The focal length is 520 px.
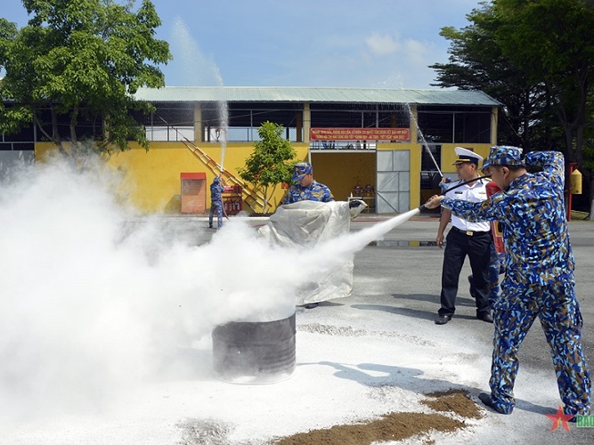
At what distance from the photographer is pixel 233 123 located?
30.4 meters

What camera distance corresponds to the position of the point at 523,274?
12.0 feet

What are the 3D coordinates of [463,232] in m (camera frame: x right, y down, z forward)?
(2.00, 0.12, 6.31)

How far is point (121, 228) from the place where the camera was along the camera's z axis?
15.3 ft

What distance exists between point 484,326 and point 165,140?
25516mm

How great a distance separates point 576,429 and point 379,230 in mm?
2339

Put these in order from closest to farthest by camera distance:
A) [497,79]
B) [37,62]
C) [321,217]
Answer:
1. [321,217]
2. [37,62]
3. [497,79]

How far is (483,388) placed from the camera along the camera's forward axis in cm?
444

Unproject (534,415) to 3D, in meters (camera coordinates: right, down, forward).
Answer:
(1.79, 1.45, 3.95)

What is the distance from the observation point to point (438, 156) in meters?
32.8

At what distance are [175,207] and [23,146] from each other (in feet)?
31.2

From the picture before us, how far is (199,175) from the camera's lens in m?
28.7

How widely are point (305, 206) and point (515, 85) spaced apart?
33615 mm

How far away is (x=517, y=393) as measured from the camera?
436 centimetres

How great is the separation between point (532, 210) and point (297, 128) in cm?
2937

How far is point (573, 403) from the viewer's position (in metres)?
3.75

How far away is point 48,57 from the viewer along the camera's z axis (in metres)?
20.8

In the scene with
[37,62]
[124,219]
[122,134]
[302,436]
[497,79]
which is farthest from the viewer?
[497,79]

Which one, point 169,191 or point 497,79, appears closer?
point 169,191

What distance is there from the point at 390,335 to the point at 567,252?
267 centimetres

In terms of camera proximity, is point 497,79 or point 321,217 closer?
point 321,217

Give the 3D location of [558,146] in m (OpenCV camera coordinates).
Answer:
(18.15, -5.28, 36.46)
